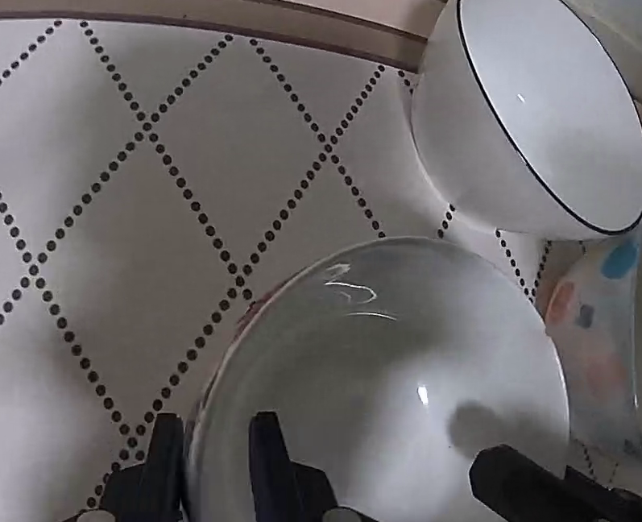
### Could you estimate how far the spot at <85, 88> is from the camera? (Unit: cm) Answer in JSON.
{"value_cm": 17.1}

### distance from the spot at <102, 27> to the spot at <425, 474>? (Unit: cm) Answer in JSON.
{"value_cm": 21.5}

### Which one is deeper in the image, the spot at <283, 271> or the spot at <425, 474>? Answer in JSON.
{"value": "spot at <283, 271>"}

### Check whether the distance from the camera to the spot at <378, 257> exceeds 9 cm. Answer in JSON.
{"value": true}

